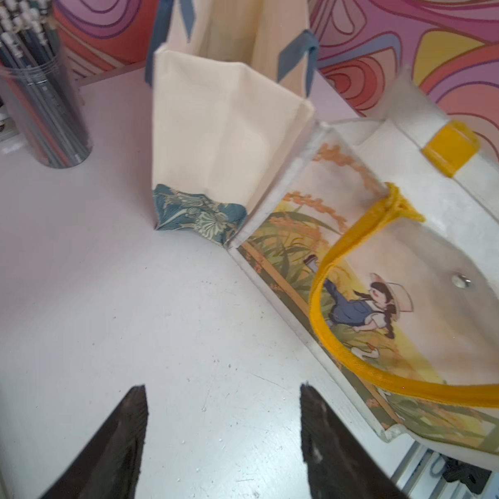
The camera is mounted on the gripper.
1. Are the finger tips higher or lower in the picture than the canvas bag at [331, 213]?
lower
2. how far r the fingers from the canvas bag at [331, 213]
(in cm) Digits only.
20.6
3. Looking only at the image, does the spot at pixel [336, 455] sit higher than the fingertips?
no
